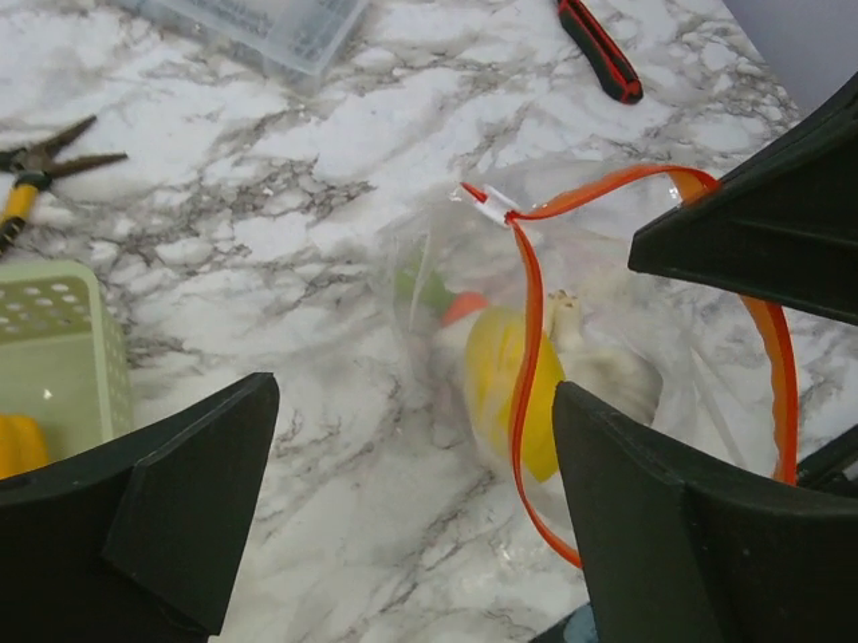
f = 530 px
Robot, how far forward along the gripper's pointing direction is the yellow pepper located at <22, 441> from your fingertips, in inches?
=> around 2.3in
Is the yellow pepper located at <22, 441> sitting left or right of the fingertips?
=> left
